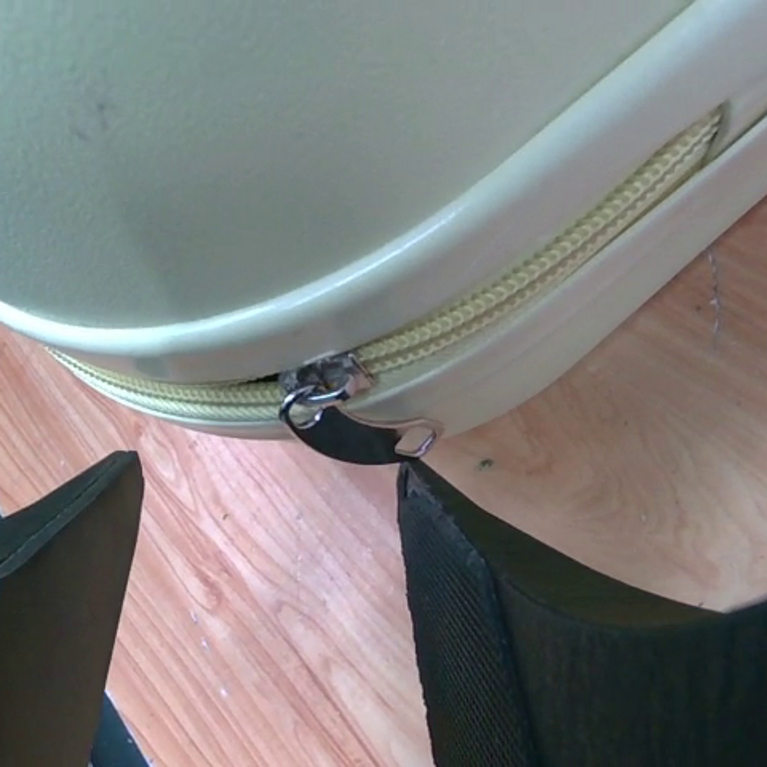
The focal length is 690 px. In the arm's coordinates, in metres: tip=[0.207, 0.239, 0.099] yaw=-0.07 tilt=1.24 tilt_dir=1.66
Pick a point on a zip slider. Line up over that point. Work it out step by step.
Zip slider: pixel (321, 403)
Going straight down, the gripper lands at: (384, 520)
Error right in the image ≈ 0.025 m, ignoring height (the point only appears left of the landing spot because of the viewpoint)
Error up in the image ≈ 0.004 m
Image right, in the arm's axes = (cos(yaw), sin(yaw)) = (cos(-0.07), sin(-0.07)) = (0.998, -0.070)
Image up, in the arm's axes = (-sin(yaw), cos(yaw)) = (0.070, 0.998)
Move = error right * image right + error up * image up = 0.025 * (0.998, -0.070) + 0.004 * (0.070, 0.998) = (0.025, 0.002) m
New position = tip + move = (0.207, 0.239) + (0.025, 0.002) = (0.232, 0.241) m
Distance to move = sqrt(0.025^2 + 0.002^2) = 0.025 m
Lined up before the move (within 0.02 m)? 0.025 >= 0.02, so no
